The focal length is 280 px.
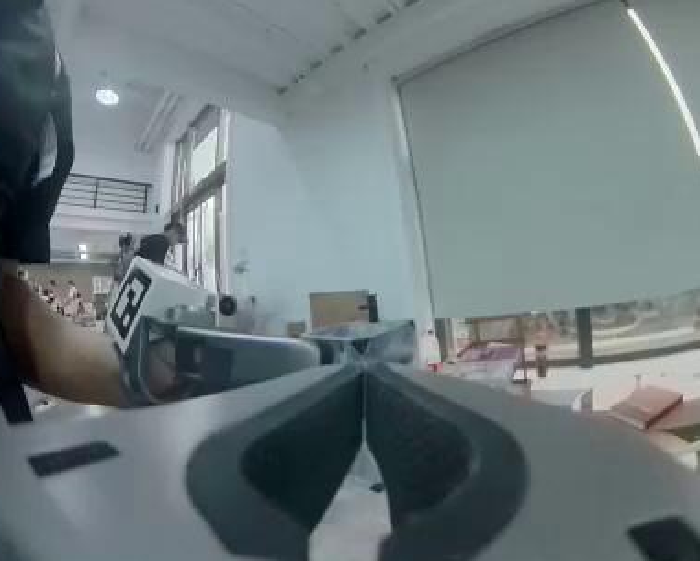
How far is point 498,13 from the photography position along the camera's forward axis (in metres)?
1.13

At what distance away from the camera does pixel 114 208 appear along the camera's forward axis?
4961mm

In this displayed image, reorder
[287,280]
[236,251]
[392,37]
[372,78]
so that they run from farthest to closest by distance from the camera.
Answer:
[236,251]
[287,280]
[372,78]
[392,37]

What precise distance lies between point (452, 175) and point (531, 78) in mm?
804

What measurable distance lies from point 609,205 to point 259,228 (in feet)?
9.17

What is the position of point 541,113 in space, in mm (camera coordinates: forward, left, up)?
(1219, -1112, 935)

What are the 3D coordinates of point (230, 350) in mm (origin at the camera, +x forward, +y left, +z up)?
(180, 78, -47)

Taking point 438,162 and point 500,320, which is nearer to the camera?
point 500,320

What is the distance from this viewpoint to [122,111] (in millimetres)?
4299

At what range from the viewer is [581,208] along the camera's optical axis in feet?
3.87

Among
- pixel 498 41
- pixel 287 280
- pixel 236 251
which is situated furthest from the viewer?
pixel 236 251

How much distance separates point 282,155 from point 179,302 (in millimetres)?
2568

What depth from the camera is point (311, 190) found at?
219.7 cm

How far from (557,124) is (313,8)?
1740 mm

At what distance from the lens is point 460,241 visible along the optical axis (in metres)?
1.66

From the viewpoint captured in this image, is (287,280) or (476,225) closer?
(476,225)

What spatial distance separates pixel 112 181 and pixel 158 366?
7.17m

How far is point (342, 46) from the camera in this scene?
172.6 centimetres

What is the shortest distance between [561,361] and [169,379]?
1883 millimetres

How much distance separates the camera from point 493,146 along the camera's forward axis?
4.729 ft

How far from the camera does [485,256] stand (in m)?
1.57

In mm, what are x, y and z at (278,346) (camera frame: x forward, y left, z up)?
(175, 45, -42)

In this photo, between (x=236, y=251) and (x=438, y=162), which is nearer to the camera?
(x=438, y=162)
